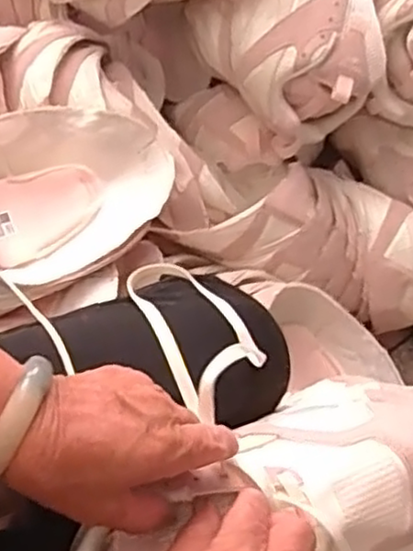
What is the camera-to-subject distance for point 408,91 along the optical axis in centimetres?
73.1

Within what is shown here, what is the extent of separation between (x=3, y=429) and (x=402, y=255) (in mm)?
527

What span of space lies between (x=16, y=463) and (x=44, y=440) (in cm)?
1.6

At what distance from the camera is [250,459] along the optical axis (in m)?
0.39

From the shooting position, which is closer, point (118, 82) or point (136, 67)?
point (118, 82)

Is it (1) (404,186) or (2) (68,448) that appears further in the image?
(1) (404,186)

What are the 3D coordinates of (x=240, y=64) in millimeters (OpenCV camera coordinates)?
(32, -202, 713)

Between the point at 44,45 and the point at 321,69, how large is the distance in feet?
0.92

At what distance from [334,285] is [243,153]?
0.18m

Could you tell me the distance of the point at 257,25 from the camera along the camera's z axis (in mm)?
697

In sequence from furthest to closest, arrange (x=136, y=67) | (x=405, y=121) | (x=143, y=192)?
(x=136, y=67), (x=405, y=121), (x=143, y=192)

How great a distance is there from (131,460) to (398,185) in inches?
22.65

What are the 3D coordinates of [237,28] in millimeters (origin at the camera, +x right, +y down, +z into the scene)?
(28, -237, 716)

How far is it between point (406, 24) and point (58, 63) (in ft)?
1.11

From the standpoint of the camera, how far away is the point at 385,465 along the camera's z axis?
0.37 m

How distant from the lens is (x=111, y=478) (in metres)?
0.30

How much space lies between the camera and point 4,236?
66.5 cm

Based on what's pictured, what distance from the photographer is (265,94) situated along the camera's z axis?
0.70m

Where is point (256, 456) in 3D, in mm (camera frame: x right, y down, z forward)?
(29, 106, 388)

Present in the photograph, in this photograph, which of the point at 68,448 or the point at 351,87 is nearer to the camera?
the point at 68,448

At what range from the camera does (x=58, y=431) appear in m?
0.29

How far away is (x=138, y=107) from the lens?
723 millimetres

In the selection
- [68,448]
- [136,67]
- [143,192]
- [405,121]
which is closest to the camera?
[68,448]
